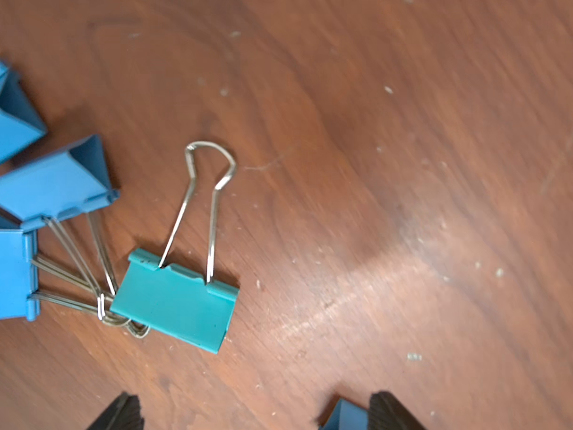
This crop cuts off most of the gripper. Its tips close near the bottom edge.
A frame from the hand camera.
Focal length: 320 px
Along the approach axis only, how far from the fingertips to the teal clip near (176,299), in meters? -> Close to 0.051 m.
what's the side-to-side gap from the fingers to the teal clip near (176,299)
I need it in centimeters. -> For the teal clip near (176,299): 3.7 cm to the left.
